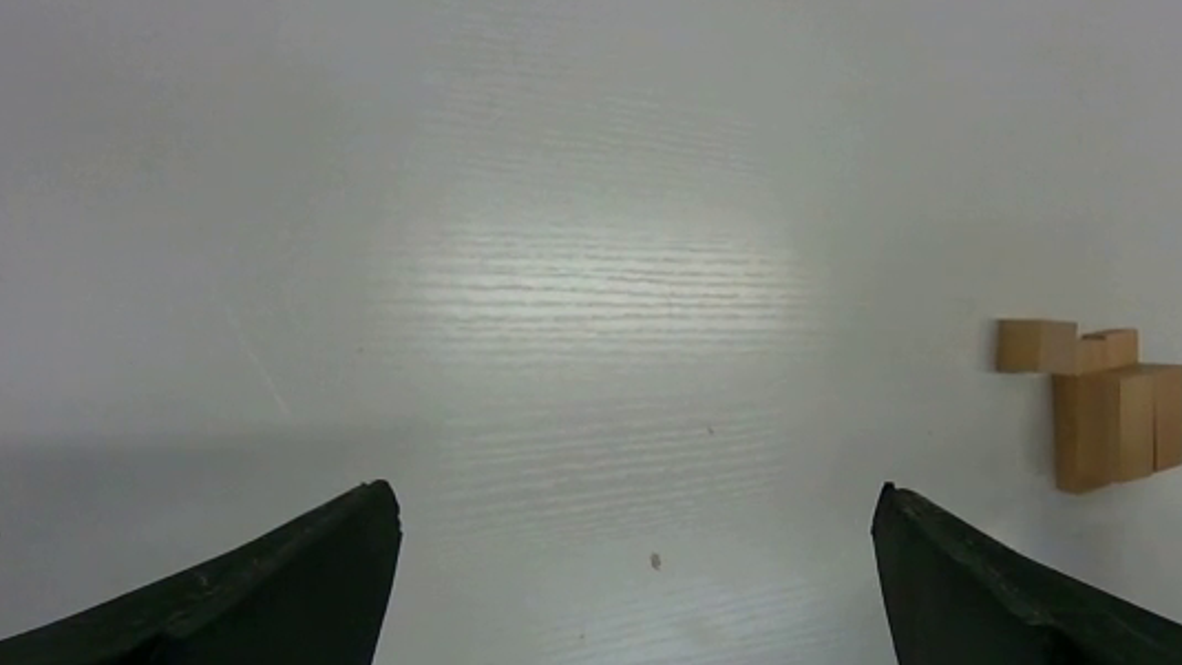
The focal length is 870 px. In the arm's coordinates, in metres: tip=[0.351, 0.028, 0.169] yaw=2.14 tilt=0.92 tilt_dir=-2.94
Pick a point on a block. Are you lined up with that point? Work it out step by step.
Block: at (1032, 345)
Spot straight below the gripper: (449, 443)
Error right in the picture: about 0.260 m
Error up in the picture: about 0.034 m
Picture right, in the arm's axes = (cos(yaw), sin(yaw)) = (cos(2.14), sin(2.14)) = (-0.539, 0.842)
Picture up, in the arm's axes = (-sin(yaw), cos(yaw)) = (-0.842, -0.539)
Move = error right * picture right + error up * picture up = 0.260 * (-0.539, 0.842) + 0.034 * (-0.842, -0.539) = (-0.169, 0.201) m
Goal = tip + move = (0.351, 0.028) + (-0.169, 0.201) = (0.182, 0.229) m
Distance to move = sqrt((-0.169)^2 + 0.201^2) = 0.263 m
Lined up (within 0.02 m)? 0.263 >= 0.02, so no
